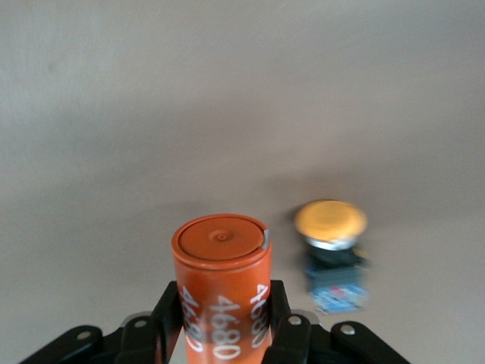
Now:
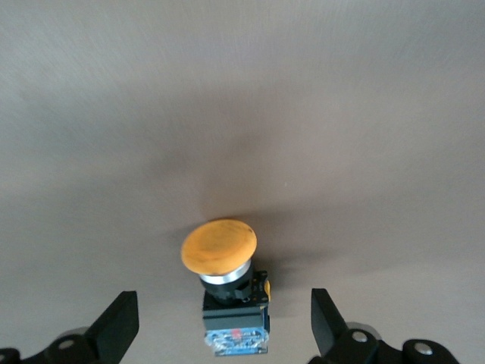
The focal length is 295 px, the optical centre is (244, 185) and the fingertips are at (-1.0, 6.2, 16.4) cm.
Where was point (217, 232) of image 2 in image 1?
[326, 209]
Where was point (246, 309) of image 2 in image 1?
[346, 269]
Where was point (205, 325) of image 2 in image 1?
[313, 284]
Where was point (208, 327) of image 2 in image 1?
[314, 286]
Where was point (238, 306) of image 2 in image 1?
[340, 267]
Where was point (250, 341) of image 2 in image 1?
[348, 298]
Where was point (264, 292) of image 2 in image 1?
[355, 255]
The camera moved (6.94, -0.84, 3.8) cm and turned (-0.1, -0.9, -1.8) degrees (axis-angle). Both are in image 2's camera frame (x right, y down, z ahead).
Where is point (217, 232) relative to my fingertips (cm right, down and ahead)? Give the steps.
Match in image 1: (326, 209)
Lens distortion: small
With the camera's turn undone = (326, 209) rotated by (0.1, 0.9, 1.8) degrees = (330, 211)
Parallax in x = 330 - 217 = 113 px
Pixels from centre = 330 - 244 = 86 px
Depth = (focal length * move right - pixels from centre * move ahead) / parallax = (295 * 6.94 - 86 * 3.8) / 113 = (2047.3 - 326.8) / 113 = 1720.5 / 113 = 15.2 cm
Right of the camera = (x - centre x) * depth / focal length = (217 - 244) * 15.2 / 295 = -1.4 cm
Down from the camera = (y - centre y) * depth / focal length = (232 - 185) * 15.2 / 295 = 2.4 cm
Offset = (right, down, depth) - fingertips = (-1.4, 2.4, 15.2) - (-1.0, 6.2, 16.4) = (-0.4, -3.8, -1.2) cm
Between the fingers? no
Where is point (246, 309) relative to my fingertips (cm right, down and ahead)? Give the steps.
Match in image 1: (346, 269)
Lens distortion: small
With the camera's turn undone = (346, 269) rotated by (0.1, 0.9, 1.8) degrees = (348, 272)
Parallax in x = 348 - 246 = 102 px
Pixels from centre = 348 - 244 = 104 px
Depth = (focal length * move right - pixels from centre * move ahead) / parallax = (295 * 6.94 - 104 * 3.8) / 102 = (2047.3 - 395.2) / 102 = 1652.1 / 102 = 16.2 cm
Right of the camera = (x - centre x) * depth / focal length = (246 - 244) * 16.2 / 295 = 0.1 cm
Down from the camera = (y - centre y) * depth / focal length = (309 - 185) * 16.2 / 295 = 6.8 cm
Offset = (right, down, depth) - fingertips = (0.1, 6.8, 16.2) - (-1.0, 6.2, 16.4) = (1.1, 0.6, -0.2) cm
Between the fingers? yes
